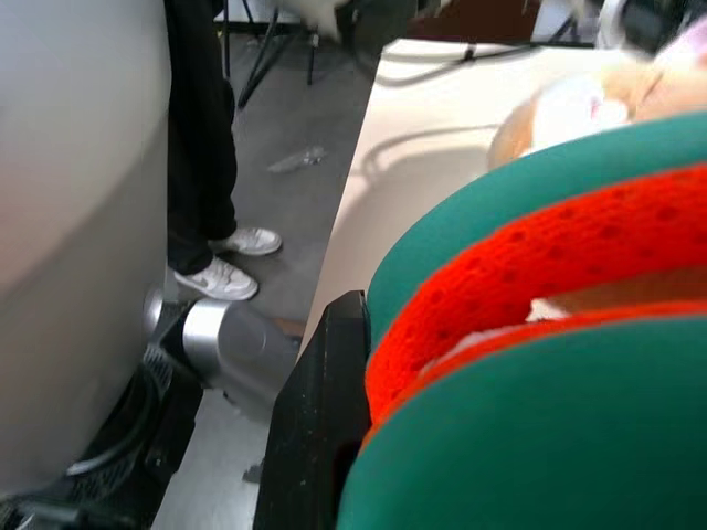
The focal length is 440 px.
What's the depth of the spot at pixel (559, 293) in this frame?
Around 6.5 centimetres.
Which one is deeper in the image, the spot at pixel (377, 296) or the spot at pixel (559, 455)?
It would be the spot at pixel (377, 296).
How much distance separates the camera from the spot at pixel (123, 501)?
About 23.4 centimetres.
What's the z-distance of the spot at pixel (228, 239) from the camera?
Maybe 114.0 centimetres.
dist the spot at pixel (559, 455) to the spot at pixel (587, 154)?
About 4.7 centimetres, straight-line.
Give me the range from the camera to the spot at pixel (587, 154).
I'd estimate 6.8 centimetres.
the camera and the spot at pixel (498, 359) less than 9.8 centimetres apart? True or false?
True
